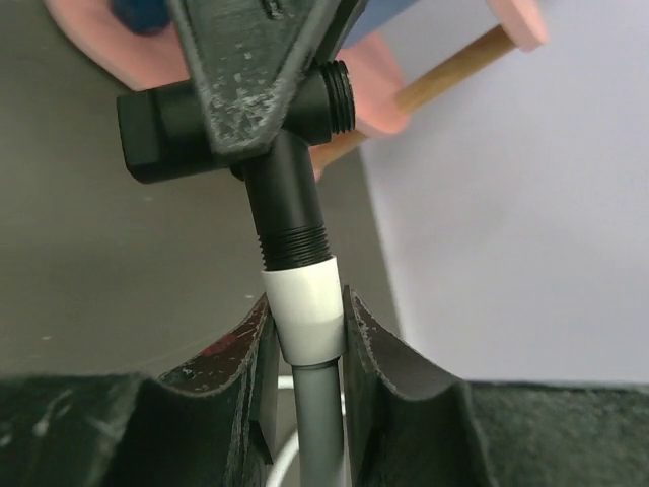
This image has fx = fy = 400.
* **far object the spot at pixel (x=492, y=178) vs the spot at pixel (x=247, y=456):** The spot at pixel (x=492, y=178)
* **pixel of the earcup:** Not found
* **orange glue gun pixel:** Not in the image
